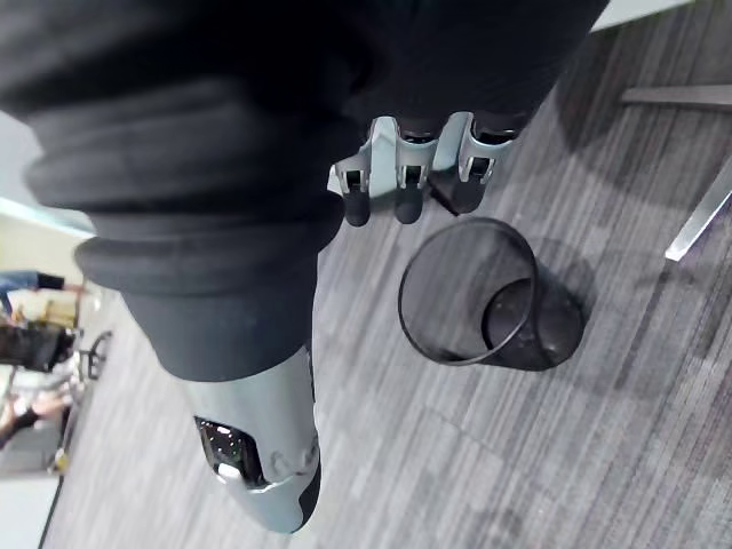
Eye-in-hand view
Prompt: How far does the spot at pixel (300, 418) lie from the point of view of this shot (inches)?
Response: 2.9in

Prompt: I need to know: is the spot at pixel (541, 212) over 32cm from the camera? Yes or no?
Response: Yes

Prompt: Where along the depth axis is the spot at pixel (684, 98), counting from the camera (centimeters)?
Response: 56.4cm

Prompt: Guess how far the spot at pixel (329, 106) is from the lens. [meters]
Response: 0.050m

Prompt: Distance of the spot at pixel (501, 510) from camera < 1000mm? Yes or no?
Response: Yes

